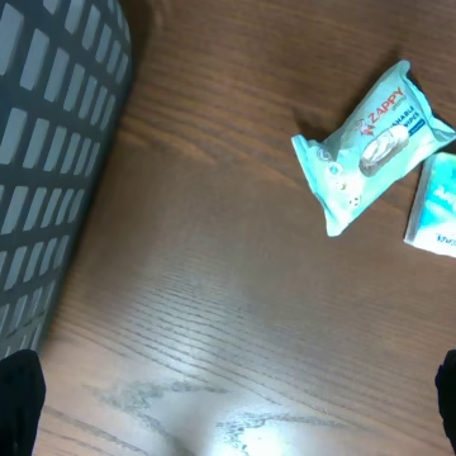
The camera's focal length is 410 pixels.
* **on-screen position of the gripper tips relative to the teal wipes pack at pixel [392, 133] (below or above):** below
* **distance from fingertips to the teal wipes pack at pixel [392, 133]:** 252 millimetres
